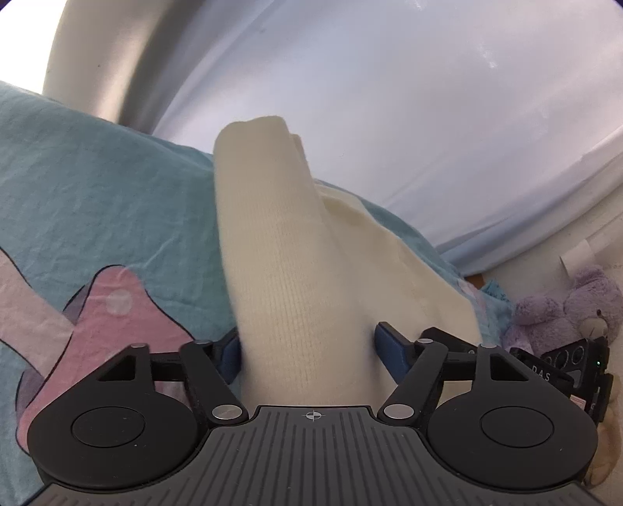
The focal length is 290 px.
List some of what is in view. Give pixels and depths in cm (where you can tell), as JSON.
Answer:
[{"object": "pale wall", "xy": [389, 97], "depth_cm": 27.9}, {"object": "purple plush bear", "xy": [568, 311]}, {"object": "cream knit garment", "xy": [288, 272]}, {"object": "teal bedsheet", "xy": [97, 187], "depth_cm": 13.2}]

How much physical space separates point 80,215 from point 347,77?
261 mm

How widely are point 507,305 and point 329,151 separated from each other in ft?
1.708

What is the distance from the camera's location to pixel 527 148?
0.346 m

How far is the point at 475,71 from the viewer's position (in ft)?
0.797

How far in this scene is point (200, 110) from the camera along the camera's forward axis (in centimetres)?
25.7

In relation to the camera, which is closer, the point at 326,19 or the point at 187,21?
the point at 187,21

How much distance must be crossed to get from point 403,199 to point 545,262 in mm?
444

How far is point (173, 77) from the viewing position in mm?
212

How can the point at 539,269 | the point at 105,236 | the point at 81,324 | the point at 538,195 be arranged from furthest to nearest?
the point at 539,269 → the point at 538,195 → the point at 105,236 → the point at 81,324

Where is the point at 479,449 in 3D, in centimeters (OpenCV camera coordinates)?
(3.5, 4.0, 4.3)

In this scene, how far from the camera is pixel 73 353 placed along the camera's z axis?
9.1cm

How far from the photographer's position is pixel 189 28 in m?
0.173

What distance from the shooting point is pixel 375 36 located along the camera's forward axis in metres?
0.211

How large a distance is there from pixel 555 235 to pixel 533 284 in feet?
0.450

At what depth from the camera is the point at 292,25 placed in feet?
0.640

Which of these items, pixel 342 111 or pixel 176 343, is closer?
pixel 176 343

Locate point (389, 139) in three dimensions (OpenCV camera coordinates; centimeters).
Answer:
(9.6, -14.6, 33.6)
